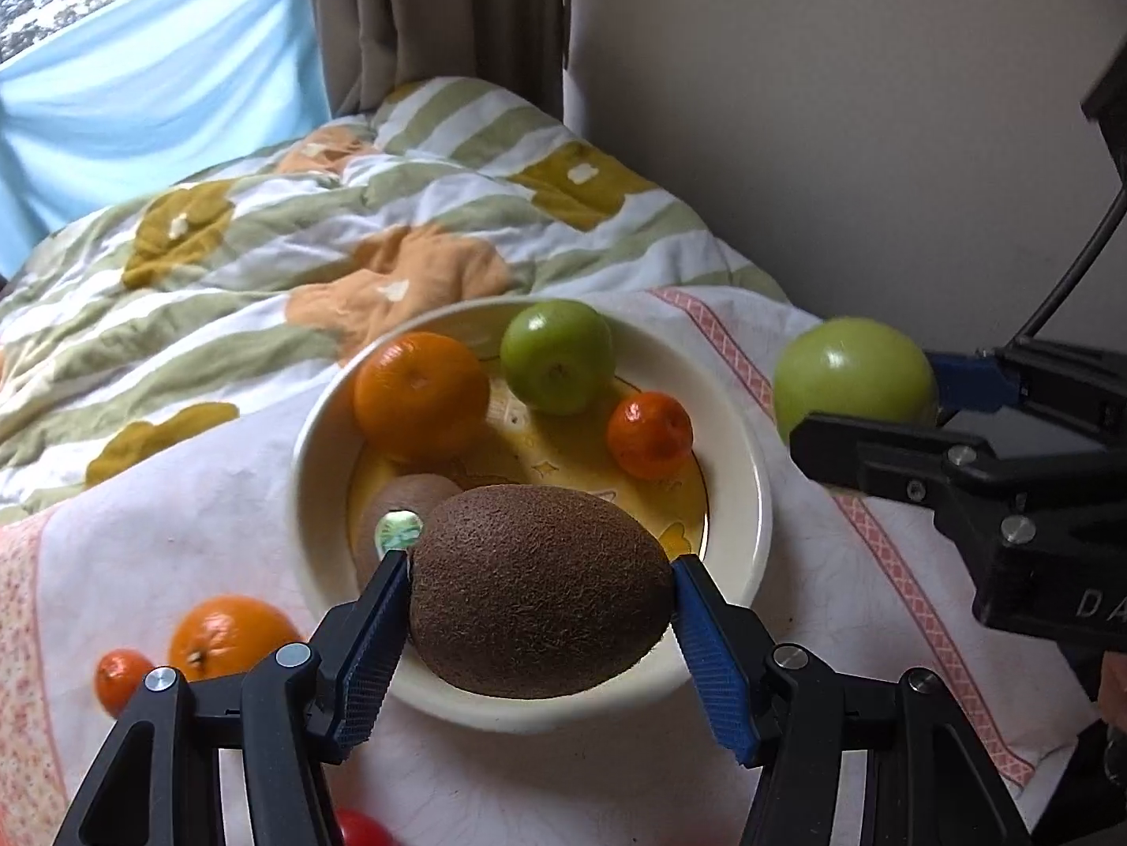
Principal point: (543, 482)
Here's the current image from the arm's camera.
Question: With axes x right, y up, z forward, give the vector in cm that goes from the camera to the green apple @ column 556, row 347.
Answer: 0.5, 3.8, 20.5

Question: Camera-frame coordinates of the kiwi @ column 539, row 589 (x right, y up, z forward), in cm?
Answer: -0.1, -2.9, 9.0

